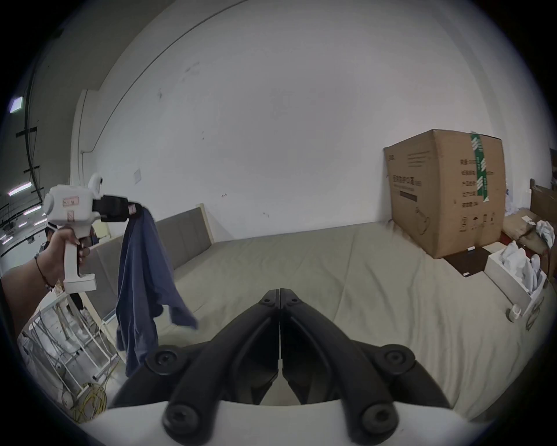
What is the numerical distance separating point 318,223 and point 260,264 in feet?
1.841

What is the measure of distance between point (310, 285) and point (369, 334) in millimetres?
289

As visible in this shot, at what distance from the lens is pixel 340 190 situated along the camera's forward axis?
1.068 m

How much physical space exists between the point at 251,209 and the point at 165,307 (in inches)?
36.43

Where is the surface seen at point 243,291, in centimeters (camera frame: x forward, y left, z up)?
(61.6, 13.9, -27.4)

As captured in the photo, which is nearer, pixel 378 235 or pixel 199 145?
pixel 378 235

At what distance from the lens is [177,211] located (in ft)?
5.022

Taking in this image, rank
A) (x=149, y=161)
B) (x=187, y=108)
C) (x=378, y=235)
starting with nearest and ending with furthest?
(x=378, y=235) → (x=187, y=108) → (x=149, y=161)

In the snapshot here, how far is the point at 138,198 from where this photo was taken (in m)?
1.705

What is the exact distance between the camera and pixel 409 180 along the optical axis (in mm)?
641

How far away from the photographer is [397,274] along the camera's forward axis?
18.41 inches

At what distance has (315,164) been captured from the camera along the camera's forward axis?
1.067m

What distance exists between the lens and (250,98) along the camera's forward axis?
1030 mm

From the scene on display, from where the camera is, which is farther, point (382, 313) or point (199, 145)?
point (199, 145)

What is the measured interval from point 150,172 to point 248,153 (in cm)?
133.3

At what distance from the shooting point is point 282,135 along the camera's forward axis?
106.5 centimetres

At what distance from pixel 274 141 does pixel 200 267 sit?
99.1cm

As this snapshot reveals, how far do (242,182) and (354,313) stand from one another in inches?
45.12

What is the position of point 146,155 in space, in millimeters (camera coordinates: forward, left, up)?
(1482, 1623, 827)

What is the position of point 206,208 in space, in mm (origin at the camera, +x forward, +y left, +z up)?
(1411, 657, 136)

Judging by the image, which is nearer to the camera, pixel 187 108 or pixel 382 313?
pixel 382 313

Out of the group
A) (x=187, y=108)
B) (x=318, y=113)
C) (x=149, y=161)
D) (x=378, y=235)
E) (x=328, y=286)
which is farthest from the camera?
(x=149, y=161)

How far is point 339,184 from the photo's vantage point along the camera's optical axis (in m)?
1.058
